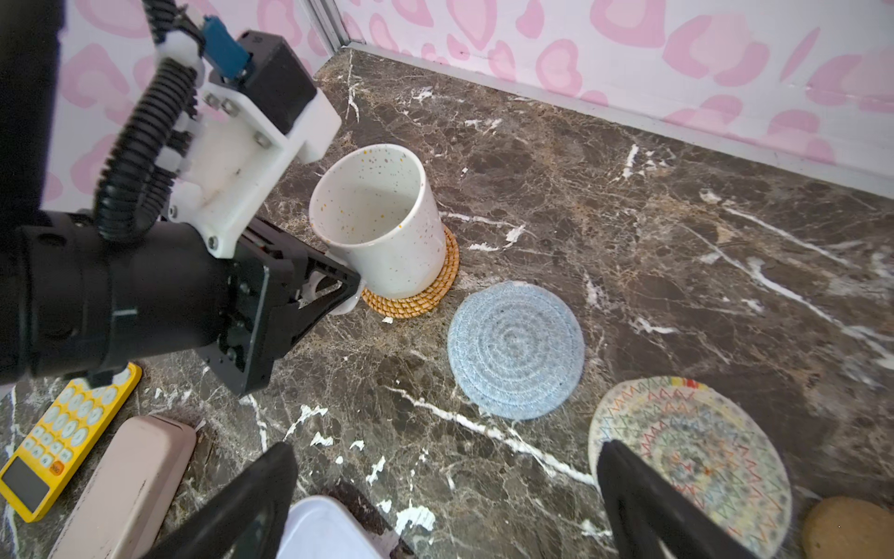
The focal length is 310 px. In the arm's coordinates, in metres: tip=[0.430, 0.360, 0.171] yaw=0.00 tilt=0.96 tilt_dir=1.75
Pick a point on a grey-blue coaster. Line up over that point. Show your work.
Grey-blue coaster: pixel (515, 348)
Where the gripper would land: (495, 451)
Gap right in the image ≈ 0.023 m
Gap up in the image ≈ 0.069 m
Image right, in the arm's axes = (cos(yaw), sin(yaw)) = (cos(0.00), sin(0.00)) = (1.000, 0.000)
Image up, in the arm's axes = (-sin(yaw), cos(yaw)) = (0.000, 1.000)
Move = gap right × image right + gap up × image up = 0.023 × (1.000, 0.000) + 0.069 × (0.000, 1.000) = (0.023, 0.069) m
New position = tip + move = (0.430, 0.360) + (0.023, 0.069) = (0.453, 0.429) m
Distance to move = √(0.023² + 0.069²) = 0.073 m
Lined up before the move (within 0.02 m)? 0.073 ≥ 0.02, so no
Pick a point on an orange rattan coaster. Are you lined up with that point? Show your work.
Orange rattan coaster: pixel (416, 302)
Where the gripper would land: (495, 451)
Gap right in the image ≈ -0.061 m
Gap up in the image ≈ 0.115 m
Image right, in the arm's axes = (cos(yaw), sin(yaw)) = (cos(0.00), sin(0.00)) = (1.000, 0.000)
Image up, in the arm's axes = (-sin(yaw), cos(yaw)) = (0.000, 1.000)
Move = gap right × image right + gap up × image up = -0.061 × (1.000, 0.000) + 0.115 × (0.000, 1.000) = (-0.061, 0.115) m
New position = tip + move = (0.430, 0.360) + (-0.061, 0.115) = (0.369, 0.475) m
Distance to move = √((-0.061)² + 0.115²) = 0.130 m
Lined up (within 0.02 m)? 0.130 ≥ 0.02, so no
